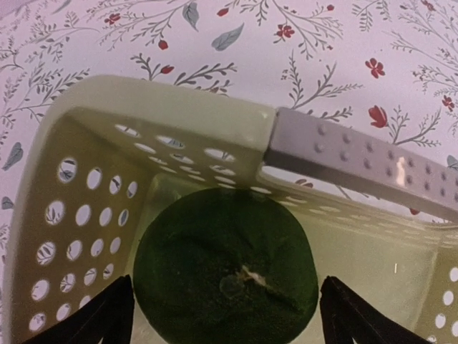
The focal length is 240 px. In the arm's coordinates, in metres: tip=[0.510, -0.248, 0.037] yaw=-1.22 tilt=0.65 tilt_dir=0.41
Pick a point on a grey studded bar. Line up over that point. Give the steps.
Grey studded bar: at (357, 161)
Where the gripper would land: (227, 292)
Gap right in the image ≈ 0.032 m
Gap up in the image ≈ 0.044 m
Image right, in the arm's axes = (cos(yaw), sin(yaw)) = (cos(-1.22), sin(-1.22)) = (0.344, -0.939)
Image up, in the arm's axes = (-sin(yaw), cos(yaw)) = (0.939, 0.344)
Move = gap right * image right + gap up * image up = 0.032 * (0.344, -0.939) + 0.044 * (0.939, 0.344) = (0.052, -0.015) m
Goal = tip + move = (0.510, -0.248) + (0.052, -0.015) = (0.562, -0.263) m
Length of the move = sqrt(0.052^2 + (-0.015)^2) = 0.054 m
Lined up already (within 0.02 m)? 0.054 >= 0.02, so no
